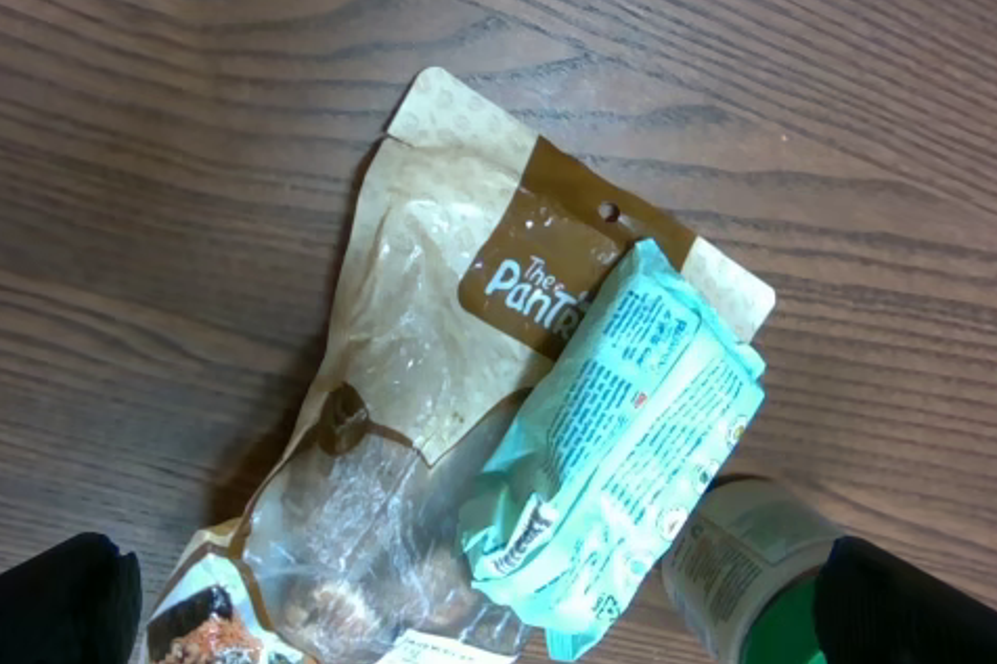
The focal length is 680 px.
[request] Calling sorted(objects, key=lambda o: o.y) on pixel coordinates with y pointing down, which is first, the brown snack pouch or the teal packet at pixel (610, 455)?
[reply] the teal packet
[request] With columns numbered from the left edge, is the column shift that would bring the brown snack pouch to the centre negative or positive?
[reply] positive
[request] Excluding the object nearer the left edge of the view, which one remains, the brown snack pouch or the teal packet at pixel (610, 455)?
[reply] the teal packet
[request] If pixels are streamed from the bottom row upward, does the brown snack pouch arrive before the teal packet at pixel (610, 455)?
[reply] yes
